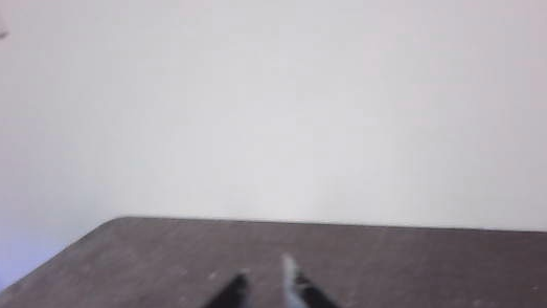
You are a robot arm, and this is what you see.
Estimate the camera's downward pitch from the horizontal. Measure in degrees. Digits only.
18
